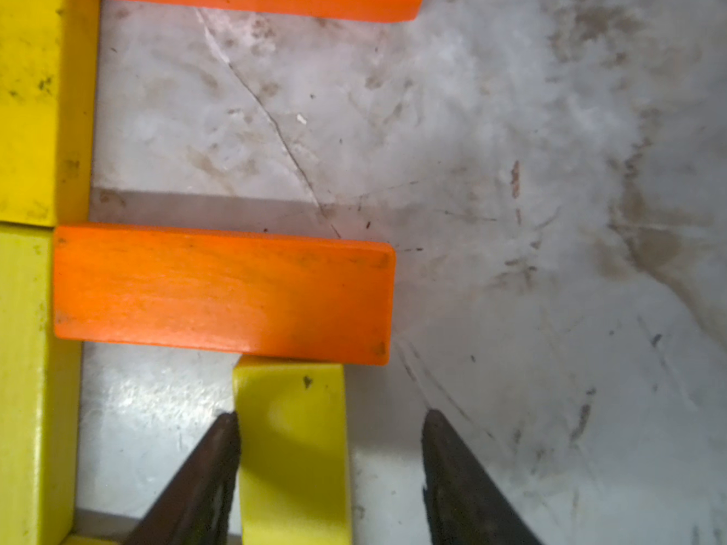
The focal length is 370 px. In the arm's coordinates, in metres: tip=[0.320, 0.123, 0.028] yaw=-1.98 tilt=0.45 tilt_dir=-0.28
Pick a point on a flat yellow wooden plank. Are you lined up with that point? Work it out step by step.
Flat yellow wooden plank: pixel (295, 465)
Going straight down, the gripper lands at: (334, 433)
Offset right in the image ≈ -0.010 m
Offset up in the image ≈ -0.007 m
Image right, in the arm's axes = (cos(yaw), sin(yaw)) = (cos(-1.98), sin(-1.98)) = (-0.398, -0.917)
Image up, in the arm's axes = (-sin(yaw), cos(yaw)) = (0.917, -0.398)
Move = offset right * image right + offset up * image up = -0.010 * (-0.398, -0.917) + (-0.007) * (0.917, -0.398) = (-0.002, 0.012) m
New position = tip + move = (0.320, 0.123) + (-0.002, 0.012) = (0.318, 0.135) m
Length of the move = sqrt((-0.002)^2 + 0.012^2) = 0.012 m
Lined up (within 0.02 m)? 0.012 < 0.02, so yes
